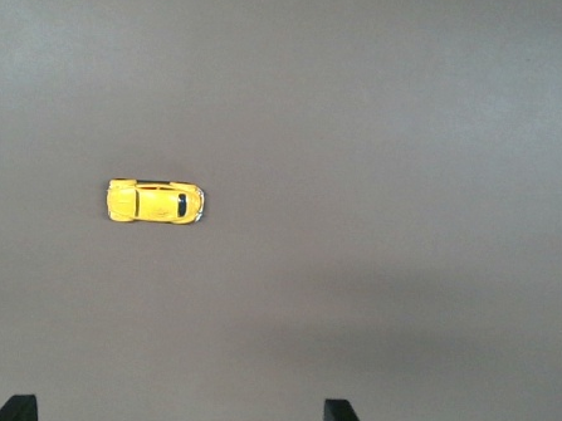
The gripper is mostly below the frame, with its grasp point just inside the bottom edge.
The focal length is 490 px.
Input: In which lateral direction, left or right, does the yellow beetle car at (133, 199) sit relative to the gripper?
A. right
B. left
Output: B. left
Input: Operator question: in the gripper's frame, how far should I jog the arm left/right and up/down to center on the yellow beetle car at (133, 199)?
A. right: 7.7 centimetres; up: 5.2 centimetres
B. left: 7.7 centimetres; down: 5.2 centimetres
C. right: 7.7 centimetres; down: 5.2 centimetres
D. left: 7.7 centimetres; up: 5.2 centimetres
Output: D. left: 7.7 centimetres; up: 5.2 centimetres
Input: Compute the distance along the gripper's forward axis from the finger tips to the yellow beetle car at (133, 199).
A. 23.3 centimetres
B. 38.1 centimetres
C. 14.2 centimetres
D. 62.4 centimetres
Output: B. 38.1 centimetres
